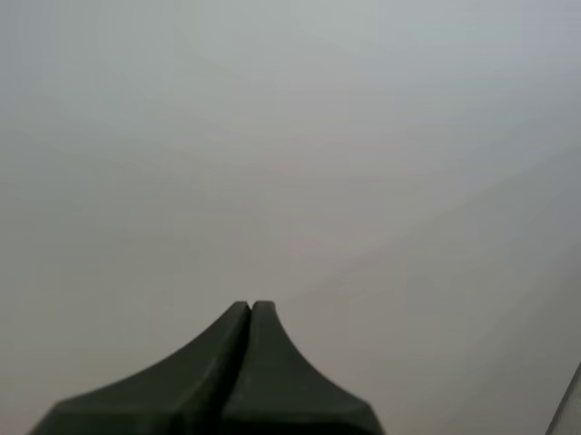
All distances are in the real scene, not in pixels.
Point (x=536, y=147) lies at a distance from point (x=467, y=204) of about 3.3 in.
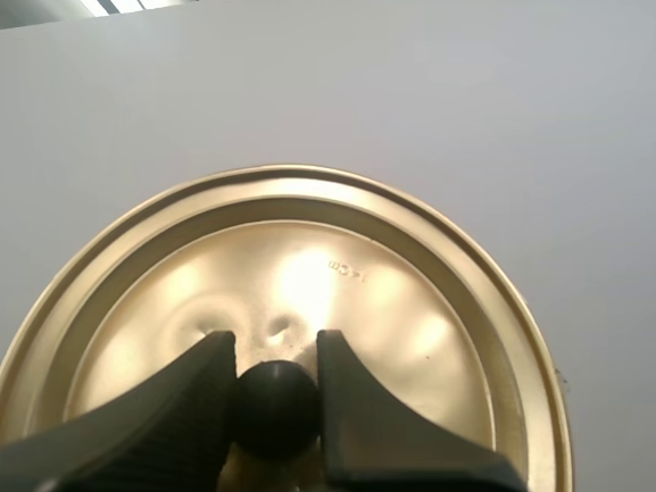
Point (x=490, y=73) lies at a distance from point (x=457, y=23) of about 2.4 in.
